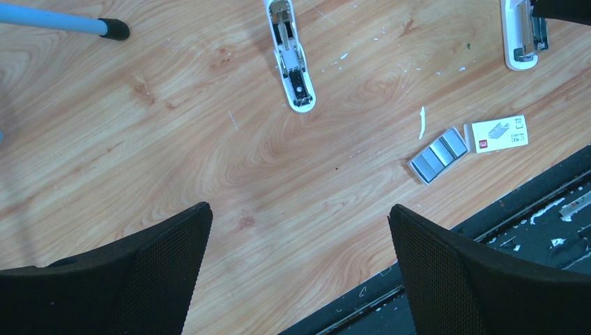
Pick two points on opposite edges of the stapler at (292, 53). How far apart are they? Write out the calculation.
Physical size ≈ 2.7 cm
Edges: (276, 58), (303, 51)
Apparent size = √((303 - 276)² + (58 - 51)²) = 28 px
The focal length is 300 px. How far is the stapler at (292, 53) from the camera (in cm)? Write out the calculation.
Distance from the camera = focal length · physical size / apparent size = 300 · 2.7 / 28 = 28.9 cm
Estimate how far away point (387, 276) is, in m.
0.317
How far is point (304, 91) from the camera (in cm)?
29.7
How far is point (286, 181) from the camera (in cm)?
30.9
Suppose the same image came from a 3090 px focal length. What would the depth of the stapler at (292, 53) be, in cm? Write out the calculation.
Distance from the camera = focal length · physical size / apparent size = 3090 · 2.7 / 28 = 298.0 cm
